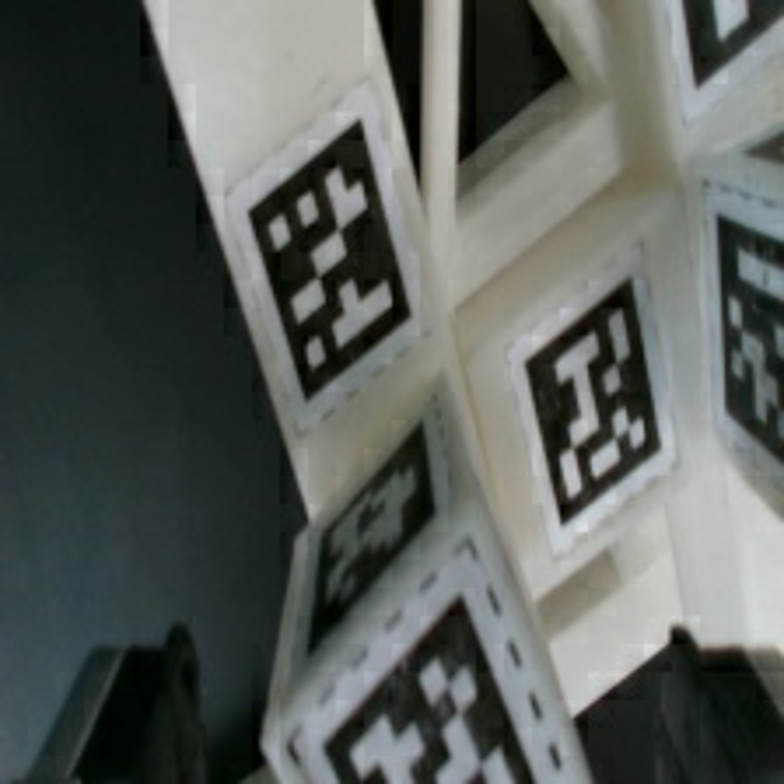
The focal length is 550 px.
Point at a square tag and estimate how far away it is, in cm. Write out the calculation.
Position in the image: (327, 250)
Edges: (253, 279), (409, 237)
Span in the image = sqrt((409 - 253)^2 + (279 - 237)^2) = 162 px
Actual span ≈ 2.6 cm
Depth = focal length * actual span / span in the image = 550 * 2.6 / 162 = 8.8 cm
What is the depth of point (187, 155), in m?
0.179
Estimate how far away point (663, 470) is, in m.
0.104
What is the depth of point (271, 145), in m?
0.087
